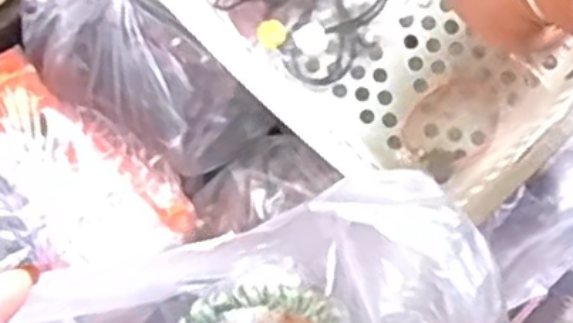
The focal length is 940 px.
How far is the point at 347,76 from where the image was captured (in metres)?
0.558

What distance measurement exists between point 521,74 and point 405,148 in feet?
0.262

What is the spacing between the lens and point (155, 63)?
57.1 centimetres

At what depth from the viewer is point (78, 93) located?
1.953 feet

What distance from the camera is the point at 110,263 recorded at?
0.556m

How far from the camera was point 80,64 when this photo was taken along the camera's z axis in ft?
1.936

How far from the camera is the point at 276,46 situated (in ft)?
1.819

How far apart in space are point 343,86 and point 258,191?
8.2 cm

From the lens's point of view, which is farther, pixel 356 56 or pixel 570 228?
pixel 570 228

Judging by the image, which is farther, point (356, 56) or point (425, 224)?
point (356, 56)

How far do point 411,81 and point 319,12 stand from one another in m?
0.070

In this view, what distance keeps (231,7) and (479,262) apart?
25.5 cm

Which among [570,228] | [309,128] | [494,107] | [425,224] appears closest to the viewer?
[425,224]

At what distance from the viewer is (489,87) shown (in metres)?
0.539

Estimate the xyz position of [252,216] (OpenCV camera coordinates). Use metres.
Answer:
(-0.020, 0.033, 0.575)

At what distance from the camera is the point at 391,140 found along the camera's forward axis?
21.68 inches

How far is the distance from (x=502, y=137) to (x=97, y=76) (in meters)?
0.249

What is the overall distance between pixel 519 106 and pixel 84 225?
10.29 inches

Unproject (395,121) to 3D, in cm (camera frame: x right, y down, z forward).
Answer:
(6.4, -2.3, 55.1)

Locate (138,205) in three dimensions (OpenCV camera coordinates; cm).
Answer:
(-8.7, 2.6, 56.9)

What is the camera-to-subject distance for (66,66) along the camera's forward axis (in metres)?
0.594

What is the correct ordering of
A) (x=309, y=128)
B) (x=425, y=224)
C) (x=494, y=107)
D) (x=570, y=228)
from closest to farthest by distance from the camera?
(x=425, y=224)
(x=309, y=128)
(x=494, y=107)
(x=570, y=228)

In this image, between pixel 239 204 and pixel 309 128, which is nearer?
pixel 309 128
